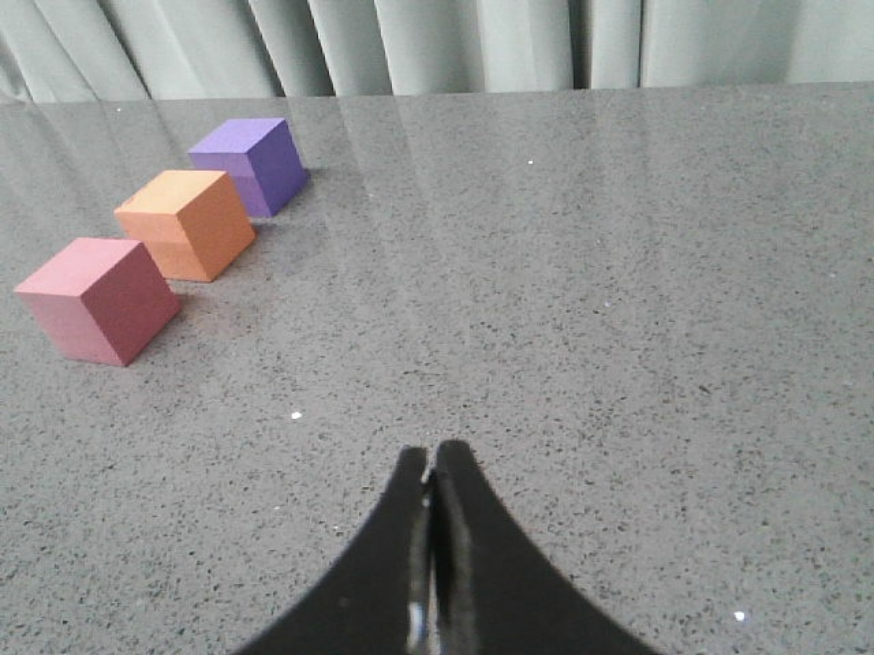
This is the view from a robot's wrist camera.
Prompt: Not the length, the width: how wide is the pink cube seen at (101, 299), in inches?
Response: Maybe 3.2 inches.

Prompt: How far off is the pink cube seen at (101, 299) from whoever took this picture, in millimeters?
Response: Looks like 418 millimeters.

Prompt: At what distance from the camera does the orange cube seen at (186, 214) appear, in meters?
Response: I'd estimate 0.471 meters.

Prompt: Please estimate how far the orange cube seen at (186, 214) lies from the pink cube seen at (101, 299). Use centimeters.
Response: Just about 8.6 centimeters.

